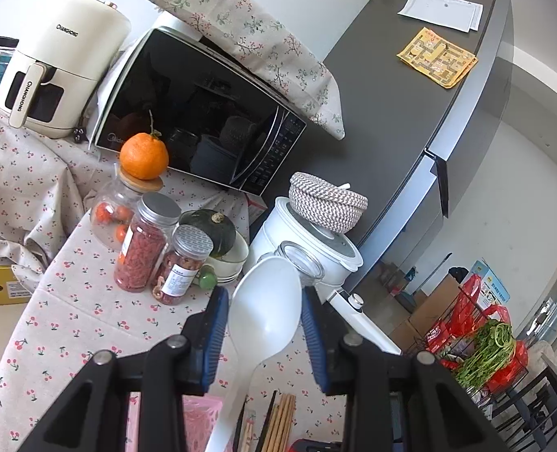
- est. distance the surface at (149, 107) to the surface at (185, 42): 6 in
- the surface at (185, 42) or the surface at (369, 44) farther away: the surface at (369, 44)
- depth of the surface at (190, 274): 13 in
